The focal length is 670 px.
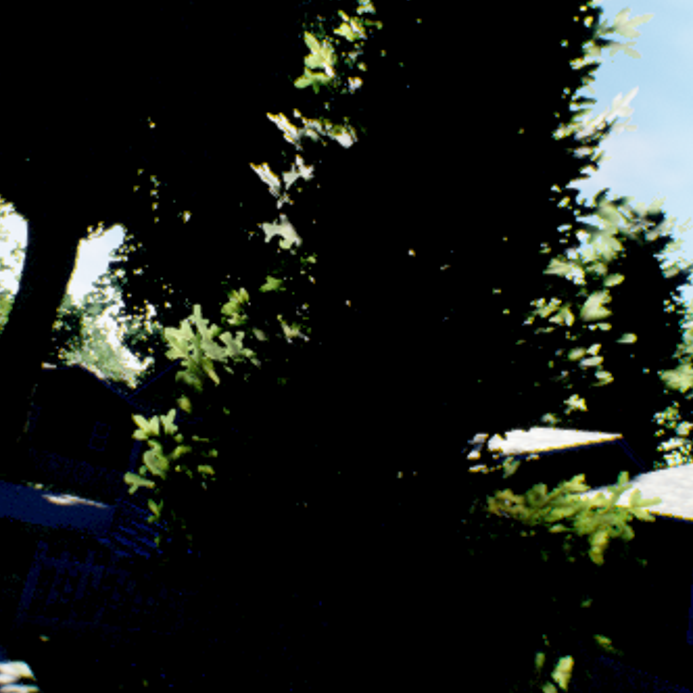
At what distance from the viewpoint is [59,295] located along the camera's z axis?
32.5m

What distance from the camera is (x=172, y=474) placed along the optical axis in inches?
324

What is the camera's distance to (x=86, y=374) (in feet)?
133

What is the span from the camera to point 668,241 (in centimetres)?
4409

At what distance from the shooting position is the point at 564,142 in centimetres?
830

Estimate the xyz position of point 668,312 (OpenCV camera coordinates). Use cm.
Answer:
(1787, -227, 4079)

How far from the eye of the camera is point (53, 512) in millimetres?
22402

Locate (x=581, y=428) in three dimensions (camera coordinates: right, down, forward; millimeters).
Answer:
(13051, 4432, 41046)

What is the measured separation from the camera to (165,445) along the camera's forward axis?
26.8 feet

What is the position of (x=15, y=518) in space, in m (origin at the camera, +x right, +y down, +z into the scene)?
(-9.81, 4.99, 18.89)

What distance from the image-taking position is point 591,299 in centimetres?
739

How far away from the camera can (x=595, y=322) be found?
7522 mm
